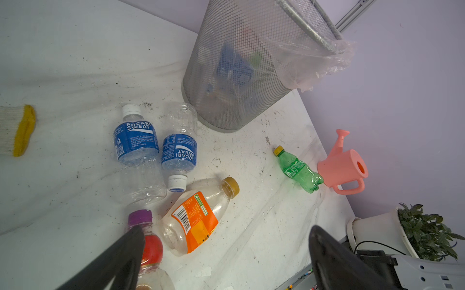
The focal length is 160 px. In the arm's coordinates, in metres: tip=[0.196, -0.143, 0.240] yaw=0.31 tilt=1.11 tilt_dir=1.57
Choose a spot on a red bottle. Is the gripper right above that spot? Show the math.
Red bottle: at (151, 248)
Going straight down, the gripper lands at: (158, 246)
Error right in the image ≈ -0.010 m
Error up in the image ≈ -0.002 m
Image right, in the arm's axes = (cos(yaw), sin(yaw)) = (cos(0.31), sin(0.31)) = (0.952, 0.305)
Image up, in the arm's axes = (-sin(yaw), cos(yaw)) = (-0.305, 0.952)
Move = error right * image right + error up * image up = -0.010 * (0.952, 0.305) + (-0.002) * (-0.305, 0.952) = (-0.009, -0.005) m
Goal = tip + move = (0.196, -0.143) + (-0.009, -0.005) = (0.187, -0.148) m
Distance to move = sqrt((-0.009)^2 + (-0.005)^2) = 0.010 m
Lined up (within 0.02 m)? 0.010 < 0.02, so yes
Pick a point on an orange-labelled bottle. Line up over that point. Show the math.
Orange-labelled bottle: at (196, 218)
Going straight down, the gripper lands at: (158, 246)
Error right in the image ≈ 0.061 m
Error up in the image ≈ 0.042 m
Image right, in the arm's axes = (cos(yaw), sin(yaw)) = (cos(0.31), sin(0.31)) = (0.952, 0.305)
Image up, in the arm's axes = (-sin(yaw), cos(yaw)) = (-0.305, 0.952)
Move = error right * image right + error up * image up = 0.061 * (0.952, 0.305) + 0.042 * (-0.305, 0.952) = (0.045, 0.059) m
Goal = tip + move = (0.196, -0.143) + (0.045, 0.059) = (0.241, -0.084) m
Distance to move = sqrt(0.045^2 + 0.059^2) = 0.074 m
Lined up before moving (within 0.02 m)? 0.074 >= 0.02, so no
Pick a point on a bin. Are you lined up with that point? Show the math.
Bin: at (226, 83)
Going straight down, the gripper lands at: (158, 246)
Error right in the image ≈ 0.055 m
Error up in the image ≈ 0.253 m
Image right, in the arm's axes = (cos(yaw), sin(yaw)) = (cos(0.31), sin(0.31)) = (0.952, 0.305)
Image up, in the arm's axes = (-sin(yaw), cos(yaw)) = (-0.305, 0.952)
Move = error right * image right + error up * image up = 0.055 * (0.952, 0.305) + 0.253 * (-0.305, 0.952) = (-0.025, 0.258) m
Goal = tip + move = (0.196, -0.143) + (-0.025, 0.258) = (0.171, 0.115) m
Distance to move = sqrt((-0.025)^2 + 0.258^2) = 0.259 m
Lined up (within 0.02 m)? 0.259 >= 0.02, so no
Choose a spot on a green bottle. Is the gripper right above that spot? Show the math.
Green bottle: at (298, 170)
Going straight down, the gripper lands at: (158, 246)
Error right in the image ≈ 0.350 m
Error up in the image ≈ 0.177 m
Image right, in the arm's axes = (cos(yaw), sin(yaw)) = (cos(0.31), sin(0.31)) = (0.952, 0.305)
Image up, in the arm's axes = (-sin(yaw), cos(yaw)) = (-0.305, 0.952)
Move = error right * image right + error up * image up = 0.350 * (0.952, 0.305) + 0.177 * (-0.305, 0.952) = (0.279, 0.275) m
Goal = tip + move = (0.196, -0.143) + (0.279, 0.275) = (0.475, 0.132) m
Distance to move = sqrt(0.279^2 + 0.275^2) = 0.392 m
Lined up (within 0.02 m)? 0.392 >= 0.02, so no
